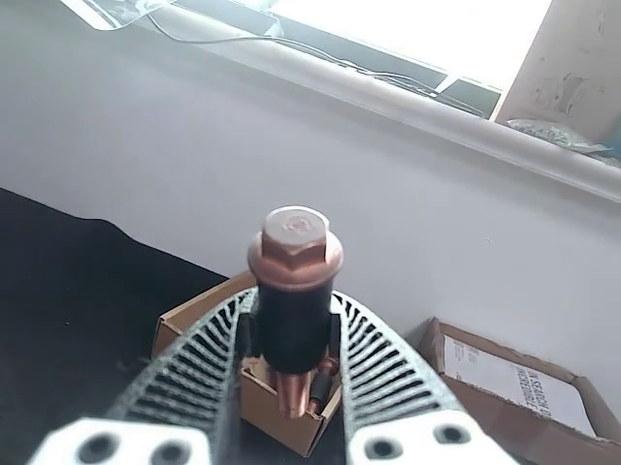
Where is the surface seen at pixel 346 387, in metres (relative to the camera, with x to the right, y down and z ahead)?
(0.008, 0.033, 0.091)

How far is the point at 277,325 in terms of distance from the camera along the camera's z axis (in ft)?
0.379

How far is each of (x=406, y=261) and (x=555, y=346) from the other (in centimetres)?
18.6

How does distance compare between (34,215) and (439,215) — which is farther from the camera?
(34,215)

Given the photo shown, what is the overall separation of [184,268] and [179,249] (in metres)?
0.025

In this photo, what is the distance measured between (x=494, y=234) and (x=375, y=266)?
5.11 inches

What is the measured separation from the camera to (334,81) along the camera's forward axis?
414mm

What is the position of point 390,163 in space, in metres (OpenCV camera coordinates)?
(0.089, -0.066, 0.464)

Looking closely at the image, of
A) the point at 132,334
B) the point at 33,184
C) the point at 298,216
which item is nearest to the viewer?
the point at 298,216

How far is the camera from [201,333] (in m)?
0.106

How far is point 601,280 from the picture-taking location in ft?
1.494

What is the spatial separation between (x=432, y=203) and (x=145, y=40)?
1.153 feet

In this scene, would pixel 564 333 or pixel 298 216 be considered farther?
pixel 564 333

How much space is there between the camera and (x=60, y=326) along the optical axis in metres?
0.403

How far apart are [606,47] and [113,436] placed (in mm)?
465

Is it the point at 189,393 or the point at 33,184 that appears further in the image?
the point at 33,184

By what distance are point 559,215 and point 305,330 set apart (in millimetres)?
417

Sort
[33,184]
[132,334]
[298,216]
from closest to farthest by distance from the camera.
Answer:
[298,216] < [132,334] < [33,184]

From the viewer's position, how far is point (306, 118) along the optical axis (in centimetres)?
46.5

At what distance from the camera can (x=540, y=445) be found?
1.313 feet

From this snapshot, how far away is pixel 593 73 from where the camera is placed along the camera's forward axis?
1.282 feet

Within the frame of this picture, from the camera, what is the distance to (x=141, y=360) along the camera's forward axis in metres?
0.393

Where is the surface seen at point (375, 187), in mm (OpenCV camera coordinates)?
(75, -41, 474)
